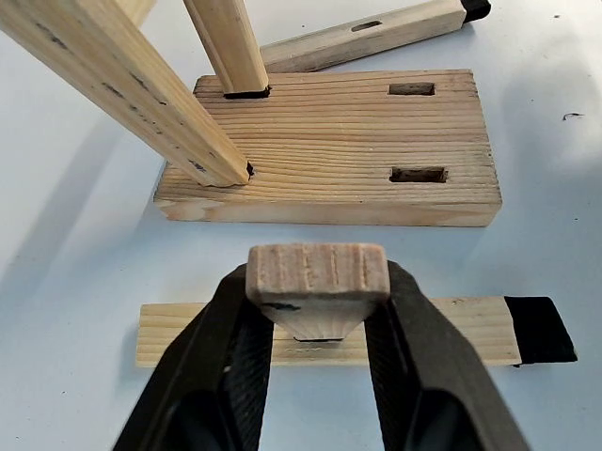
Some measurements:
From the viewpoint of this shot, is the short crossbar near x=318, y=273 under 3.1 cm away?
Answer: No
